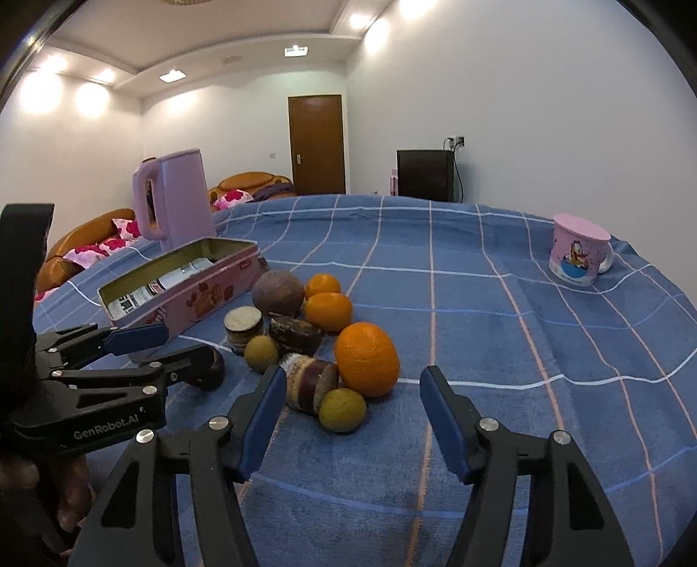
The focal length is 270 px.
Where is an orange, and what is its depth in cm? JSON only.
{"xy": [364, 351], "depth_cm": 15.1}
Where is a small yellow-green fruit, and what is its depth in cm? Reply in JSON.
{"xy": [342, 410], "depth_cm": 13.7}
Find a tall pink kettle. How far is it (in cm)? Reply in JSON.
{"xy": [170, 193], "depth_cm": 41.8}
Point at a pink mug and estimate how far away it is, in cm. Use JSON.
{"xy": [577, 253], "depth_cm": 27.0}
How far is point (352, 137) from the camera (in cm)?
369.0
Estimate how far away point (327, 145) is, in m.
3.948
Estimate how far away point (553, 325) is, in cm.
21.2
